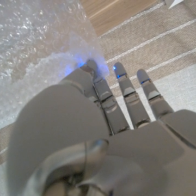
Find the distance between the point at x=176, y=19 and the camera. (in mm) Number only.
483
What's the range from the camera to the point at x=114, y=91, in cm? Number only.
58.1
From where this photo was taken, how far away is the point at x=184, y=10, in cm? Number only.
47.2
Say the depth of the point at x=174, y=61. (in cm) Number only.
50.9
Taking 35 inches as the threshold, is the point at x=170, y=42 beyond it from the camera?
Nope.
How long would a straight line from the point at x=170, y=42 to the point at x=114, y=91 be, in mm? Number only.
314
